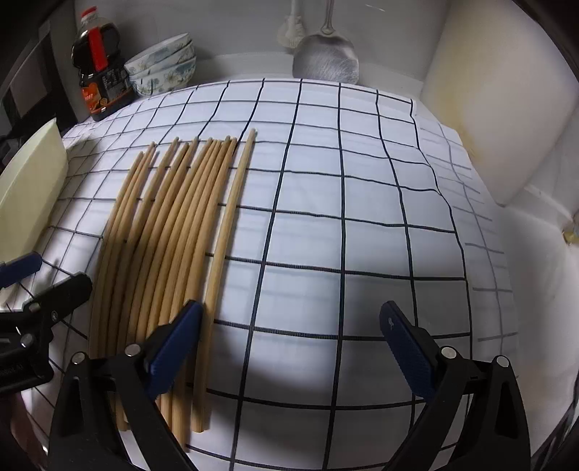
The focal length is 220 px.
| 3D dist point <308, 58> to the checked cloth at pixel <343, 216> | 23.5 cm |
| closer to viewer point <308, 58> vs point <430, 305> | Point <430, 305> |
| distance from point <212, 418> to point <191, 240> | 10.5 cm |
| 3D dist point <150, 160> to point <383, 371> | 25.1 cm |
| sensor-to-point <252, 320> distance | 11.3 cm |
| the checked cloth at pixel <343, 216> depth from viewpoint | 14.6 cm |
